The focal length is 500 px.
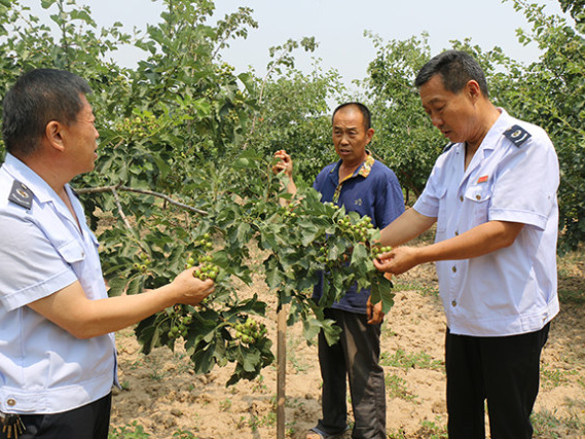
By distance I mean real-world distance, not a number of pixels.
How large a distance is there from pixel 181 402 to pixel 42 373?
8.78 ft

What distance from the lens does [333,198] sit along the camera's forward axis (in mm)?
3059

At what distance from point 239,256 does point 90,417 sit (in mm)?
808

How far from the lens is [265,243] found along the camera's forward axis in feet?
6.34

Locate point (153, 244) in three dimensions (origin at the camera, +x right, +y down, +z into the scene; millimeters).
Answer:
(-601, 107, 2169)

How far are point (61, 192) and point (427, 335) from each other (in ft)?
14.5

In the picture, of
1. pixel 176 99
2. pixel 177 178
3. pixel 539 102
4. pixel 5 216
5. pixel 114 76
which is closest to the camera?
pixel 5 216

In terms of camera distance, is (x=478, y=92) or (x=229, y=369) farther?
(x=229, y=369)

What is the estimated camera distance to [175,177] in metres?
2.94

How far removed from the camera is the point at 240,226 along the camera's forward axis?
6.46ft

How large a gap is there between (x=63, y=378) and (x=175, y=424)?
7.80 feet

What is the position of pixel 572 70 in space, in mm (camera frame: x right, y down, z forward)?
(2720, -1450, 4877)

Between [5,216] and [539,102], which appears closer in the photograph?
[5,216]

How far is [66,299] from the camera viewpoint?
4.52 ft

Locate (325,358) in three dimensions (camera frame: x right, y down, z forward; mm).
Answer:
(210, 884, 3190)

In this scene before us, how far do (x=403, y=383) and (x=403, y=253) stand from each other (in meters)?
2.42

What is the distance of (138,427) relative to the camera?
10.4 feet

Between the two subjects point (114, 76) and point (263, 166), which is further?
point (114, 76)

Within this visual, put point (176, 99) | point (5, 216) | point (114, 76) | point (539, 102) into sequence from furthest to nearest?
point (539, 102) > point (114, 76) > point (176, 99) > point (5, 216)

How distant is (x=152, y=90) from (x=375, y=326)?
1806 millimetres

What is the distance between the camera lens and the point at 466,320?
2.09 m

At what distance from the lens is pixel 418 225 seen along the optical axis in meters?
2.52

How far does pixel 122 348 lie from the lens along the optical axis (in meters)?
4.86
